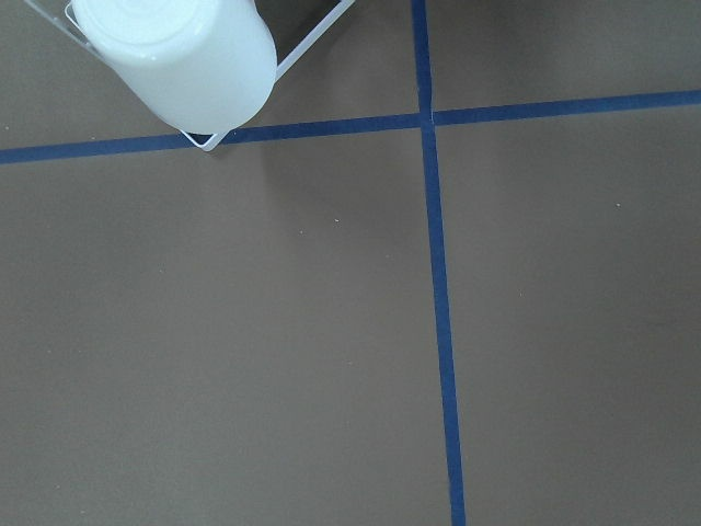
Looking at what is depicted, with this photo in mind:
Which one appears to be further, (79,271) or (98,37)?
(79,271)

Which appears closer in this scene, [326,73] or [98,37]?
[98,37]

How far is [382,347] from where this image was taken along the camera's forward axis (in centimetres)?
35.2

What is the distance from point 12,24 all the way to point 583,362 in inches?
18.02

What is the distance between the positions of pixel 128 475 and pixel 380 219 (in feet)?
0.827

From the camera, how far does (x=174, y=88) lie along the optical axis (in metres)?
0.209

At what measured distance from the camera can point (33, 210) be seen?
35.2cm

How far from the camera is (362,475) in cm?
35.6

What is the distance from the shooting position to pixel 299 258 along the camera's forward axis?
35.1 centimetres

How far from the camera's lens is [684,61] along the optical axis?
34.3 cm

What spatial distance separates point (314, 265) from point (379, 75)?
13.7 cm

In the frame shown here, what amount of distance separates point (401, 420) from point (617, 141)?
0.241m

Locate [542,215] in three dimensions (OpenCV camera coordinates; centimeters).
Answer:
(13.1, -3.4, 34.8)

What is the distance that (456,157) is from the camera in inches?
13.66

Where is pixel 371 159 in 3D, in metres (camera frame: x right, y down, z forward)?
(0.015, -0.072, 0.348)

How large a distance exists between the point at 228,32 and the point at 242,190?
15.5cm

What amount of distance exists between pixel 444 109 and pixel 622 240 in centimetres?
15.2

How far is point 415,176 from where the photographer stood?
0.348 meters

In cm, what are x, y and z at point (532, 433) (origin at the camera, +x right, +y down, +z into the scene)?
(12.7, 11.7, 35.3)

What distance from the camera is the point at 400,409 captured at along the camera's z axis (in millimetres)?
354
